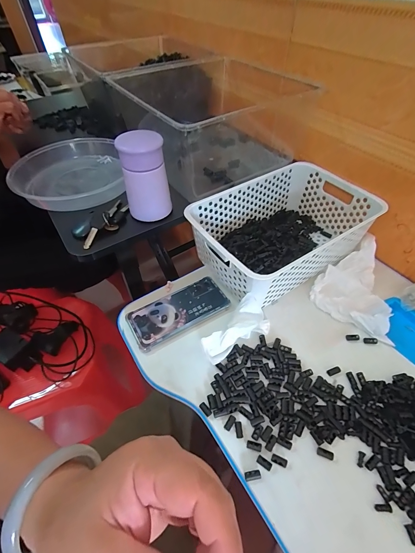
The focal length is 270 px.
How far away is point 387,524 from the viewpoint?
0.293m

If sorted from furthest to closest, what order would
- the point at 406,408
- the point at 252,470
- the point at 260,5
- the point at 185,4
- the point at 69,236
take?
the point at 185,4, the point at 260,5, the point at 69,236, the point at 406,408, the point at 252,470

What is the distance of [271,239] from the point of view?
519 mm

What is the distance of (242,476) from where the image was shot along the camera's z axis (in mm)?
320

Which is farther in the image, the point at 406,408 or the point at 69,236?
the point at 69,236

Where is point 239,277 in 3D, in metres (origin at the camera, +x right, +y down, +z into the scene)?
(0.049, 0.002, 0.419)

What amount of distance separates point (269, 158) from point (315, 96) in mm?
197

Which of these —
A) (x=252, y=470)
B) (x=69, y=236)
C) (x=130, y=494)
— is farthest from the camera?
(x=69, y=236)

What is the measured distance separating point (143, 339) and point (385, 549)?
36.5 centimetres

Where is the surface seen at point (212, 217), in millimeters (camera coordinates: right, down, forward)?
(9, -114, 529)

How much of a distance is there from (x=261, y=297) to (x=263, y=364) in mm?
100

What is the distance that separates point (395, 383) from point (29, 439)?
0.448 m

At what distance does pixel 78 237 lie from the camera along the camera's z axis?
45.0 centimetres

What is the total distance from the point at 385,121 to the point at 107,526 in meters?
0.610

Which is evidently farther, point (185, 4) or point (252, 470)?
point (185, 4)

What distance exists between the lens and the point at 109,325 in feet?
2.790

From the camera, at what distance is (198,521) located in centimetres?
12.4

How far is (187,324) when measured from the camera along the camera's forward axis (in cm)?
44.4

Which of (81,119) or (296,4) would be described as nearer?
(296,4)

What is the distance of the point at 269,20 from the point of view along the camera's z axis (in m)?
0.570

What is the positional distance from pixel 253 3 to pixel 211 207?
0.457 metres

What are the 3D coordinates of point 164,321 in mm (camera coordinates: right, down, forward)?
(-70, 74, 450)

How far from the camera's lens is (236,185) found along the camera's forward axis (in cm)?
52.9
